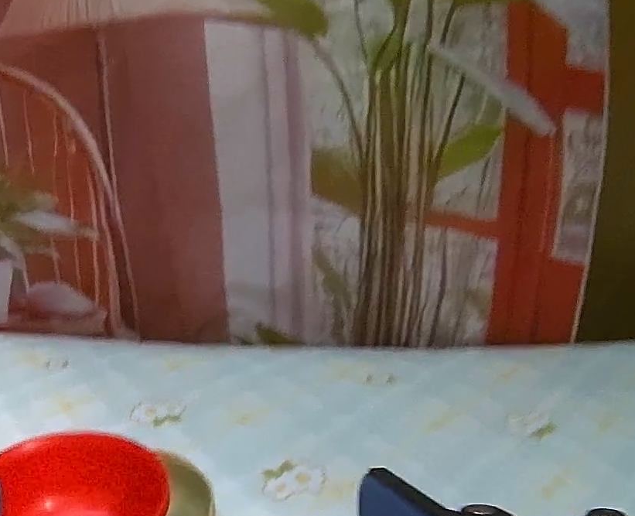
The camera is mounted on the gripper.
<question>Identify whichever of pixel (8,66) and pixel (250,474) lies farther from the camera.</question>
<answer>Pixel (8,66).</answer>
<question>At what distance from the camera does pixel (248,118) appear?</question>
<answer>56.5cm.</answer>
<question>Looking at this photo, is pixel (277,30) farther from the camera than pixel (346,260)? (yes/no)</question>
<answer>No.</answer>
<question>100cm — is pixel (1,343) closer than that to the camera? (yes/no)</question>
<answer>Yes.</answer>
